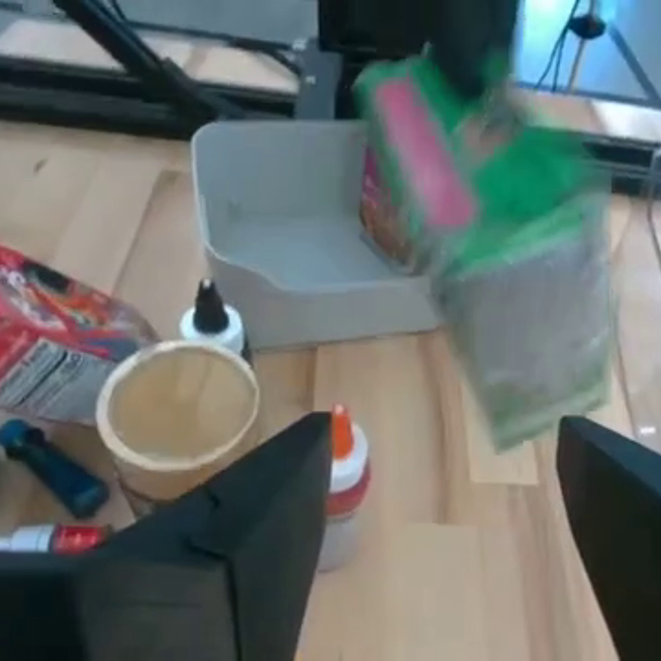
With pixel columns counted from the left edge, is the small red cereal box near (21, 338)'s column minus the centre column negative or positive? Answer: negative
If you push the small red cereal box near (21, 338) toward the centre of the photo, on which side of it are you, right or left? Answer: left
